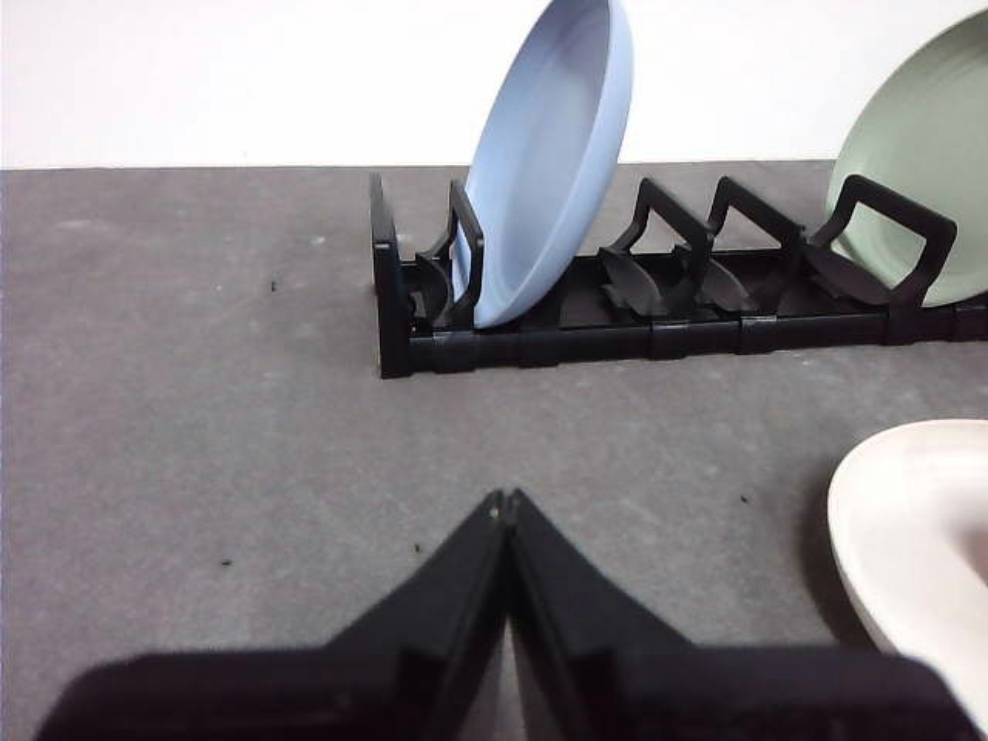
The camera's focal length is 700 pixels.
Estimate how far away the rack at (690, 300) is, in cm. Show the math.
Real span ≈ 33.8 cm
Opposite edges: (374, 276), (953, 239)
Span in pixels = sqrt((953 - 374)^2 + (276 - 239)^2) = 580 px
Depth = focal length * real span / span in pixels = 700 * 33.8 / 580 = 40.8 cm
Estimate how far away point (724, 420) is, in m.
0.37
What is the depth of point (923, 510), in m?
0.30
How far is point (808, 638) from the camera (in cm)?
25.6
